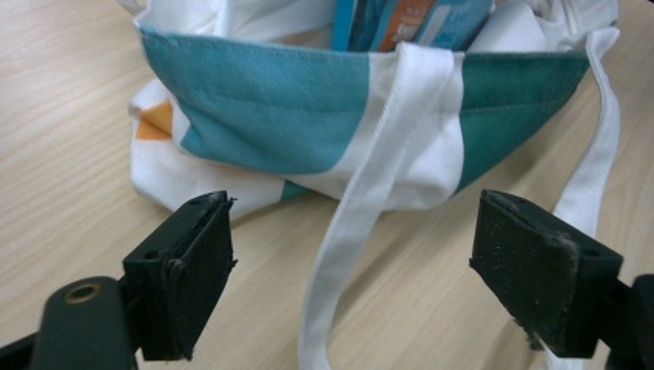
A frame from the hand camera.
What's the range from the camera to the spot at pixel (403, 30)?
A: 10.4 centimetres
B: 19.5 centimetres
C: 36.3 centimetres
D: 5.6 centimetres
B

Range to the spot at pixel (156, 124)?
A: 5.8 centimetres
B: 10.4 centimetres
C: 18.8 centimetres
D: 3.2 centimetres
C

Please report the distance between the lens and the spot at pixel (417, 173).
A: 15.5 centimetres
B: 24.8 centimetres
A

